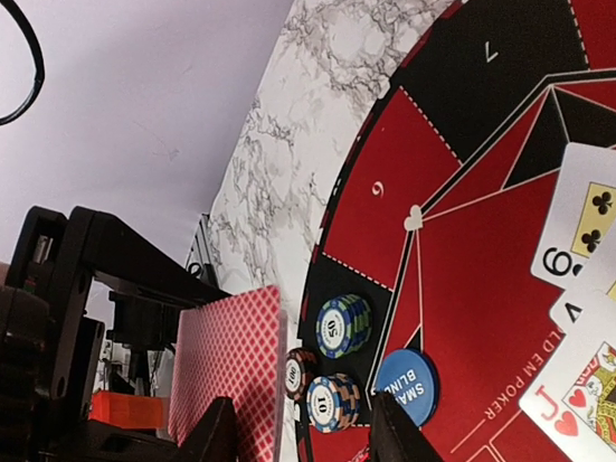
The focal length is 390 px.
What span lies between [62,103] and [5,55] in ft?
0.40

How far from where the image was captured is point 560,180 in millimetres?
148

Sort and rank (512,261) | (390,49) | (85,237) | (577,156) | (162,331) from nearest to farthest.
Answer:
1. (85,237)
2. (577,156)
3. (512,261)
4. (390,49)
5. (162,331)

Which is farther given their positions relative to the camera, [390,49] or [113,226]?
[390,49]

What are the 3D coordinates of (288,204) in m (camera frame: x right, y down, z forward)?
(-0.019, -0.027, 0.383)

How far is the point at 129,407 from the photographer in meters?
0.72

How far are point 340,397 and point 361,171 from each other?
160 millimetres

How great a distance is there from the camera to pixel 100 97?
1.607ft

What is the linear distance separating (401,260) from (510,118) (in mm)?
106

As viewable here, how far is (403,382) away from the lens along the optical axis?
20.7cm

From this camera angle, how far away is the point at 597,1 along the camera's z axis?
0.422ft

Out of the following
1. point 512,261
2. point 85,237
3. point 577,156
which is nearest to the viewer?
point 85,237

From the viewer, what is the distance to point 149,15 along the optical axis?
0.44m

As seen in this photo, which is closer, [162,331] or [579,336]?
[579,336]

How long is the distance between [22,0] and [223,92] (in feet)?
1.11

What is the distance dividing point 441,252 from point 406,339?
5.5 centimetres

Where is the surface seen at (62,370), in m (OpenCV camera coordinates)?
(-0.087, 0.050, 0.112)

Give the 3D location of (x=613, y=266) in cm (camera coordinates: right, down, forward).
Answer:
(12.3, 1.6, 12.2)

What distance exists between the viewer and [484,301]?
176mm

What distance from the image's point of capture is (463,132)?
0.666ft

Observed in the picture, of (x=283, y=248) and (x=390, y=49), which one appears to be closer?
(x=390, y=49)

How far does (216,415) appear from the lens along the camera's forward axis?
8.2 cm

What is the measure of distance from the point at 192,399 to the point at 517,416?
0.14m
